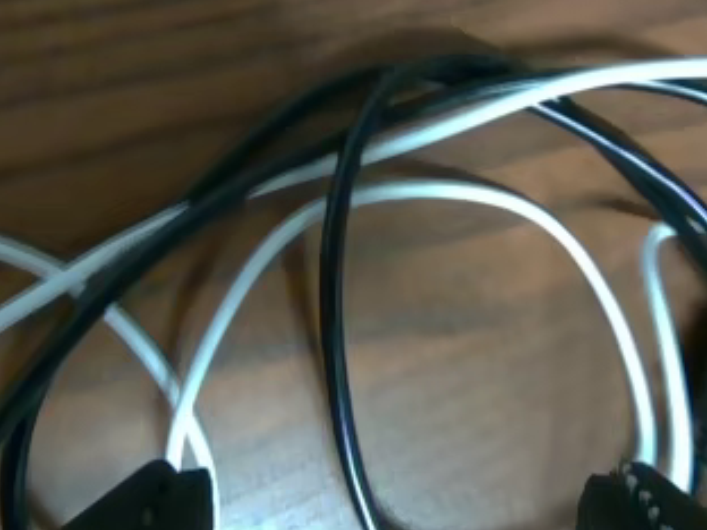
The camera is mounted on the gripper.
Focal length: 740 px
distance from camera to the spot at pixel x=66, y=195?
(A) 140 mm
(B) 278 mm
A

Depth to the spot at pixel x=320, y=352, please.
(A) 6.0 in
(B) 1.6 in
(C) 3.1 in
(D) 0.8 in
A

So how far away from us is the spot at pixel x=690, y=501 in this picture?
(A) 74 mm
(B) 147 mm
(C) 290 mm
A

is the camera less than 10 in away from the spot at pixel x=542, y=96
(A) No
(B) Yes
B

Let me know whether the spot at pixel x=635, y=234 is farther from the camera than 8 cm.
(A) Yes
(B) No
A

